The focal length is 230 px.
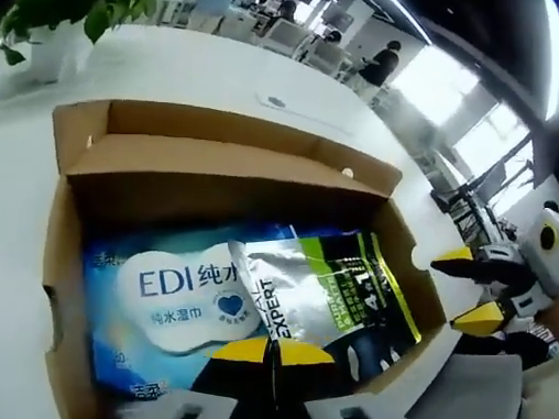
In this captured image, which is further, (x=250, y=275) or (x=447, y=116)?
(x=447, y=116)

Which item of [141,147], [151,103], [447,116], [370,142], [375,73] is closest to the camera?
[141,147]

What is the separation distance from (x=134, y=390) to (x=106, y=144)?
0.188 meters

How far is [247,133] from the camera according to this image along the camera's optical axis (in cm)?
28.8

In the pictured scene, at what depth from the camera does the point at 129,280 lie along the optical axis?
122mm

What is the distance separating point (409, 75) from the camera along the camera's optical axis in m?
3.744

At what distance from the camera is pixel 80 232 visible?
0.107 m

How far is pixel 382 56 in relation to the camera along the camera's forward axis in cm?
250.8

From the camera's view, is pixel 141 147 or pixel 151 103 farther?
pixel 151 103

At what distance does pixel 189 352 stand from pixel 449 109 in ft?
16.527

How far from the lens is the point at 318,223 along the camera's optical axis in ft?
0.717

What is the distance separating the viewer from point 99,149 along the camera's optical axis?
0.138 m

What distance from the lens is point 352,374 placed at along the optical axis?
0.114 m

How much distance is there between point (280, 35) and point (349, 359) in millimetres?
2656

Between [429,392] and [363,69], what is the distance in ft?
11.529

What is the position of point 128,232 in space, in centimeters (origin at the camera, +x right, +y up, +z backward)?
(-10.6, -1.4, -13.8)

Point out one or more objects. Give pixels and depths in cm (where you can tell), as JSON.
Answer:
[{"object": "pouch", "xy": [327, 298], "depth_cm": 15.0}, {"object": "box", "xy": [230, 160]}]

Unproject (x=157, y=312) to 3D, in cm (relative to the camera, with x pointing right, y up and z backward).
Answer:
(-7.4, -6.2, -11.7)
